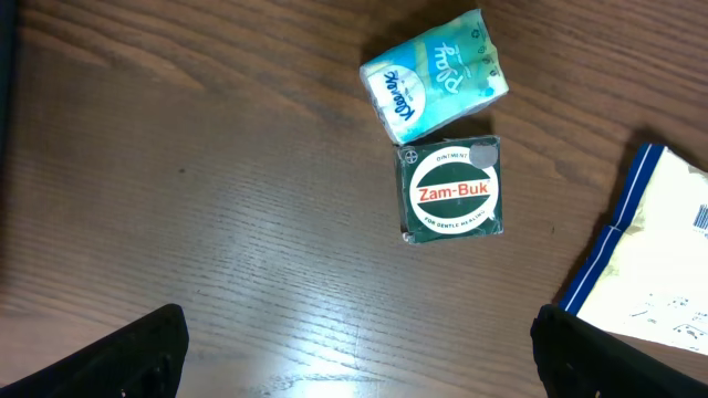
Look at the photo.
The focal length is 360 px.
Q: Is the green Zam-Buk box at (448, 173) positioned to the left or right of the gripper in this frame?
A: The answer is right.
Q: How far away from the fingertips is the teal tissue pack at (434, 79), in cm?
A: 15.4 centimeters from the fingertips.
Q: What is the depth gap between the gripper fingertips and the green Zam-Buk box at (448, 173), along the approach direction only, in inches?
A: Still 5.4 inches.
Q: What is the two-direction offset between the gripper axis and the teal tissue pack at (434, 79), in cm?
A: The gripper should go 4.4 centimeters right and 4.4 centimeters up.
